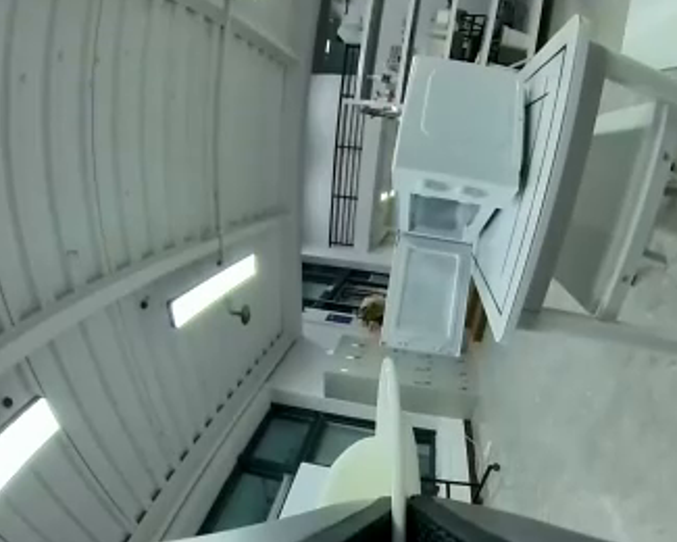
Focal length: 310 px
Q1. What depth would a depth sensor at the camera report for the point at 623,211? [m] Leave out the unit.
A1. 0.48

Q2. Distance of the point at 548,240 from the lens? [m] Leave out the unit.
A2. 0.47

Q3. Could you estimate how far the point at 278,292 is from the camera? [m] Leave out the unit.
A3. 4.72

